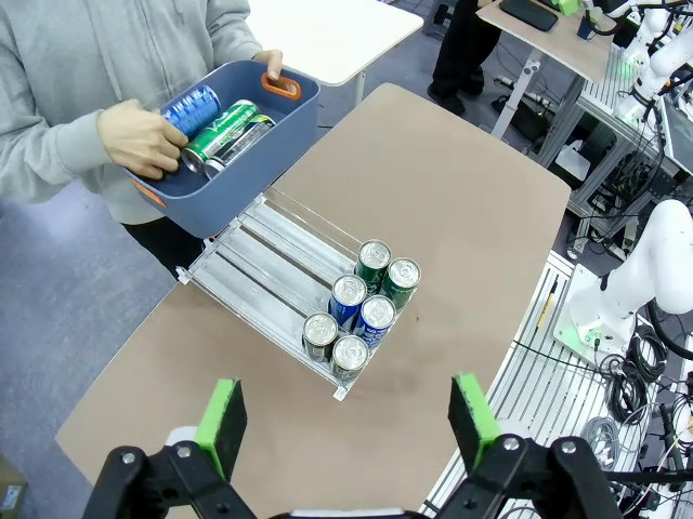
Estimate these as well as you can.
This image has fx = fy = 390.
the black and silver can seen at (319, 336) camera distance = 55.9 cm
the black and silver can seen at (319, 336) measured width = 4.9 cm
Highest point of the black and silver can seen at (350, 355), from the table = 12.9 cm
